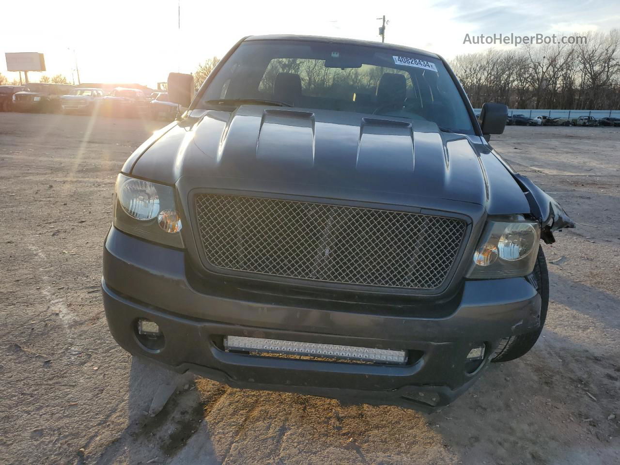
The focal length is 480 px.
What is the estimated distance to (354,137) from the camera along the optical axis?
225cm

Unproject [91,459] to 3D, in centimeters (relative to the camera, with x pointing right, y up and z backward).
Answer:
(-88, -92, -193)

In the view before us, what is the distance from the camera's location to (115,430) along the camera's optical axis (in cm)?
210

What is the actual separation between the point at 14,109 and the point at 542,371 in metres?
27.4

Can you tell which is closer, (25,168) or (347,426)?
(347,426)

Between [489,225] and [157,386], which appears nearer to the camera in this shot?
[489,225]

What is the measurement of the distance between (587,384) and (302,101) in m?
2.36

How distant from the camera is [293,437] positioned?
2.13 metres

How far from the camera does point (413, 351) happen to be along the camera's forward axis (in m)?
1.83

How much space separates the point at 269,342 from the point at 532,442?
4.45ft

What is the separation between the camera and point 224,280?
1862 millimetres

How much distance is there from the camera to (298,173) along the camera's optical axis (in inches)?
72.8

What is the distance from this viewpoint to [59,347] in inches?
107

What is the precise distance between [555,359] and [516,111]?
55.6 meters

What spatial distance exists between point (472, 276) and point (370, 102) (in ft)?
5.46

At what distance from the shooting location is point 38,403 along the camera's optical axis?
2.24 meters

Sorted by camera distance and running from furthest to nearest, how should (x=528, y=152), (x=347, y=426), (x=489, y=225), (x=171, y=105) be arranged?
(x=171, y=105) → (x=528, y=152) → (x=347, y=426) → (x=489, y=225)

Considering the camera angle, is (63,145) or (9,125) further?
(9,125)

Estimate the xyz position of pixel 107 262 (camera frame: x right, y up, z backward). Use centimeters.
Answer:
(-82, -12, -194)

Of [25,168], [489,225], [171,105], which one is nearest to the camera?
[489,225]

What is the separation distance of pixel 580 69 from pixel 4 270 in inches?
2982

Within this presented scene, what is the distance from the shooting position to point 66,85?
37.7 m

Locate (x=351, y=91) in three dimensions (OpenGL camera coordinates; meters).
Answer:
(0.28, 0.95, -3.22)
